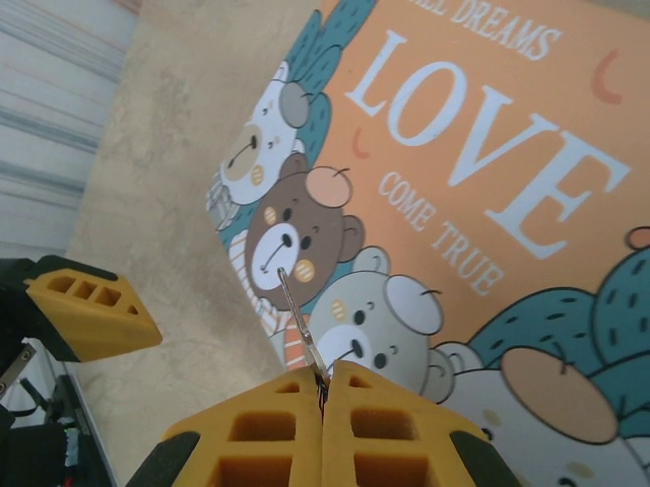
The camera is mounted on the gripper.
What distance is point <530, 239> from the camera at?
88 mm

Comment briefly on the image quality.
Slightly soft and hazy, but readable.

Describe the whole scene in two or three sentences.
Yellow and black gripper jaws at the bottom hold a thin, shiny metal object over an orange printed surface with cartoon bears, teal plants and white lettering. The print lies on a beige surface, with a pale striped area at the upper left. Another yellow and black gripper-like part and some dark equipment are visible at the left edge.

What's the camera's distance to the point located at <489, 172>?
97 mm

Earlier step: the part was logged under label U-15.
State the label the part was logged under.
U-15

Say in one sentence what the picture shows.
A yellow and black gripper holds a small, thin metal item above an orange print decorated with cartoon bears.

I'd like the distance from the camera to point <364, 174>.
125 mm

